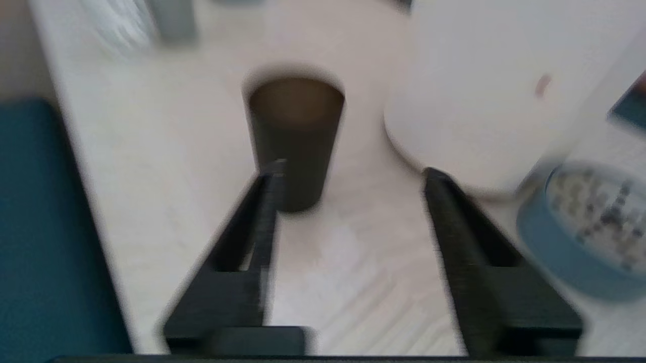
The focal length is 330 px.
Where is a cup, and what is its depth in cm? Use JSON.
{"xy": [295, 141], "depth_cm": 25.0}
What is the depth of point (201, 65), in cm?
53.3
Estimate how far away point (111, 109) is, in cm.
43.1
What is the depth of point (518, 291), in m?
0.076
